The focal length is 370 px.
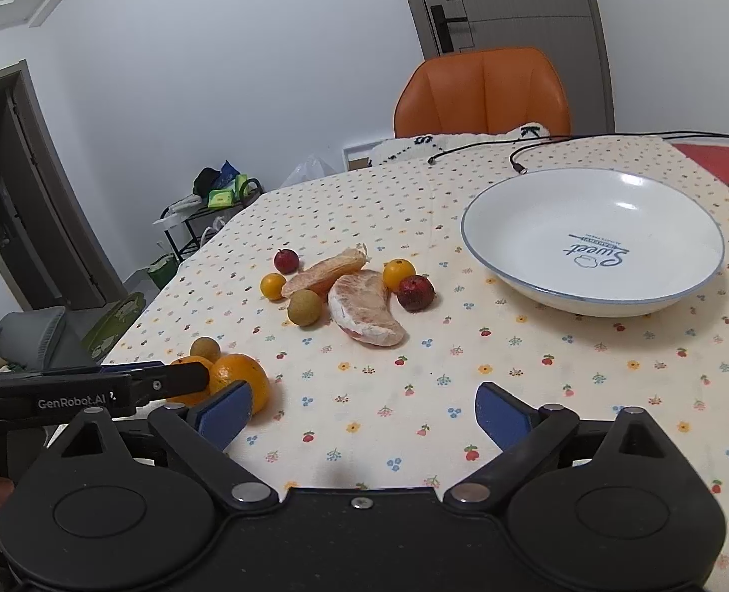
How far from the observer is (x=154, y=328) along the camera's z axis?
1.176 ft

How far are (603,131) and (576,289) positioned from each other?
1.808m

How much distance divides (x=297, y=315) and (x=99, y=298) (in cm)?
302.0

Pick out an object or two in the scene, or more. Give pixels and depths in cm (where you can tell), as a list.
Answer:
- white plate (517, 225): 30.2 cm
- table (527, 390)

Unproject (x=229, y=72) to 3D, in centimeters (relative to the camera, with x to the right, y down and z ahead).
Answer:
(-71.1, -117.7, 163.3)

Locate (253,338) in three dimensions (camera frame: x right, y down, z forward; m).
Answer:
(-0.090, 0.034, 0.296)

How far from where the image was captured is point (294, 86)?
1.652 m

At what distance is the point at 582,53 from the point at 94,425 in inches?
78.36

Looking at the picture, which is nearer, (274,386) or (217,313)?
(274,386)

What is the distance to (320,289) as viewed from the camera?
11.78 inches

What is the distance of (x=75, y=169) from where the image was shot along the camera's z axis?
200.7cm

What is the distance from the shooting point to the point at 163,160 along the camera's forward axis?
1.994 meters

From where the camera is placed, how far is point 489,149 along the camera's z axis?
551 millimetres

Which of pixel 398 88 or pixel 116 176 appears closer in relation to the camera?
pixel 398 88

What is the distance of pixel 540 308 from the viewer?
233mm

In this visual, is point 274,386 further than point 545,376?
Yes

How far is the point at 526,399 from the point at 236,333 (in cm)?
23.5

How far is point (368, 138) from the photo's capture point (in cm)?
176.2
